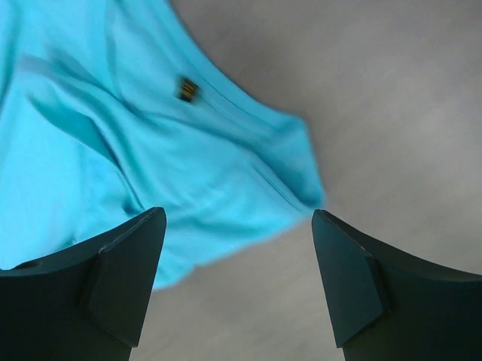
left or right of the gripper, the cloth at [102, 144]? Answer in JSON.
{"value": "left"}
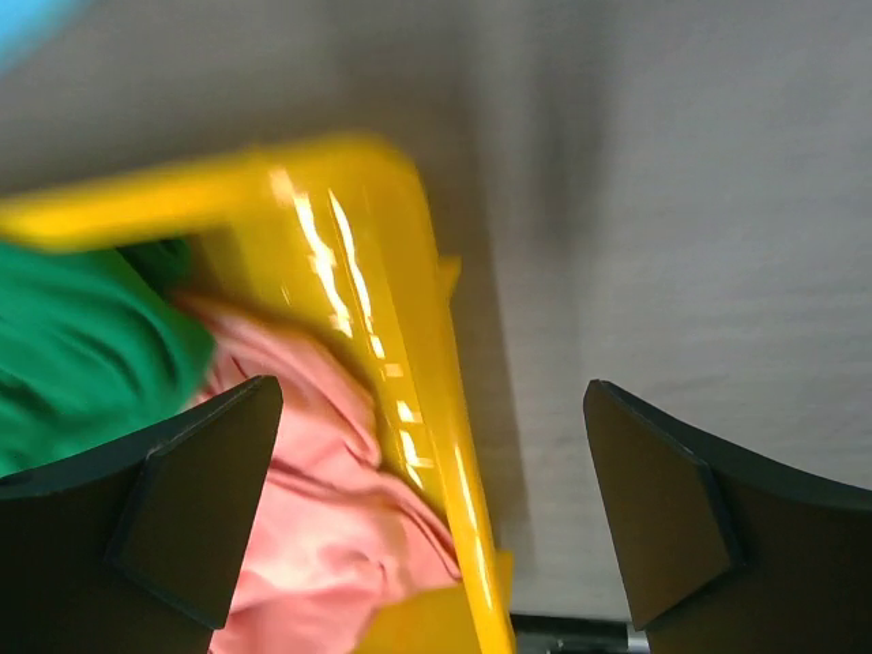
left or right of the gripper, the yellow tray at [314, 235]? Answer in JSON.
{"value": "left"}
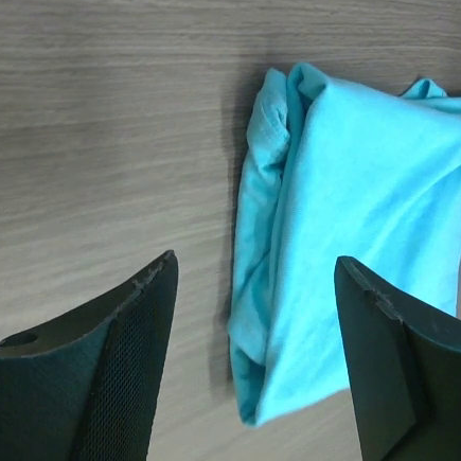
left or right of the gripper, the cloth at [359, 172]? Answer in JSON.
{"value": "right"}
